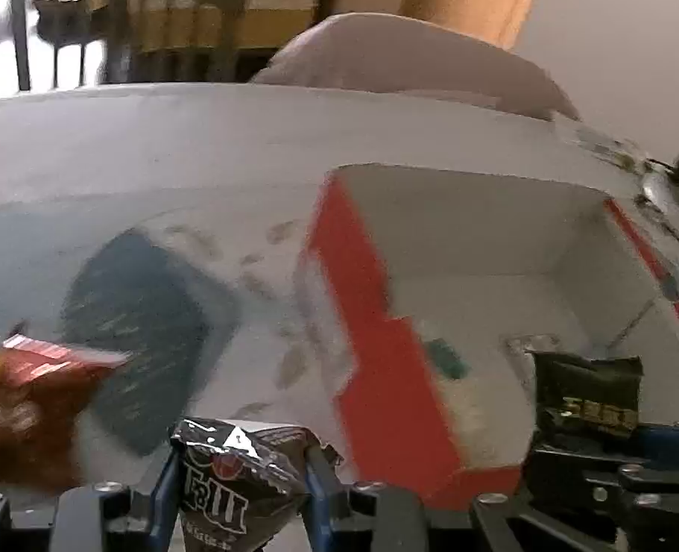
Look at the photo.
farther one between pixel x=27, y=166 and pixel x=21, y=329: Pixel x=27, y=166
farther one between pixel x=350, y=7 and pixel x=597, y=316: Pixel x=350, y=7
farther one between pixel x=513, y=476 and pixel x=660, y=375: Pixel x=660, y=375
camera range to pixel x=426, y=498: 25.8 centimeters
